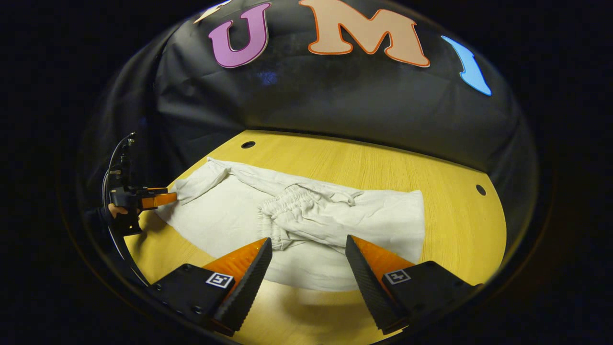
distance from the surface at (265, 65) to the table near (373, 167) ... 49.8 cm
distance from the surface at (195, 120) to the bunched waistband near (287, 206) ... 66.8 cm
distance from the surface at (404, 162) to the surface at (419, 129) ... 13.6 cm
distance from the surface at (370, 268) to the surface at (392, 207) ... 17.9 cm
measured depth of the table near (373, 167) ... 39.9 cm
depth reading for the surface at (370, 268) ... 8.4 cm
depth excess of the surface at (195, 120) over the surface at (300, 170) ... 10.7 cm
